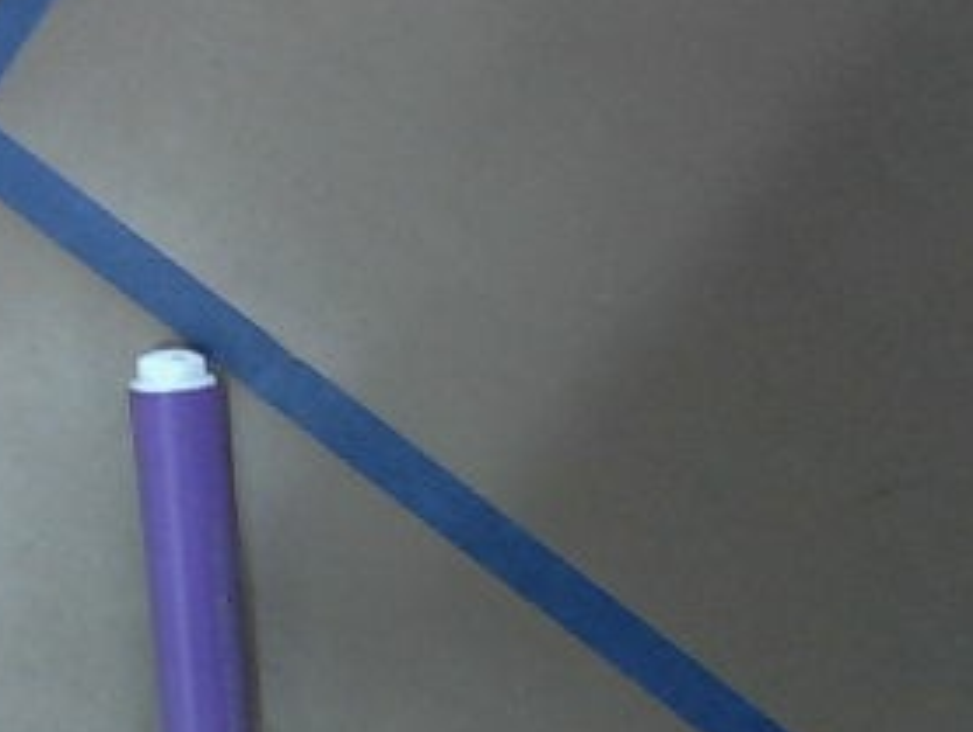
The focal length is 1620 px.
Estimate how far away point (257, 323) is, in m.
0.29
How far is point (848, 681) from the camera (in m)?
0.30
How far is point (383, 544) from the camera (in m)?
0.29
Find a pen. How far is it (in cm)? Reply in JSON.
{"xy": [194, 709], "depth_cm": 29.3}
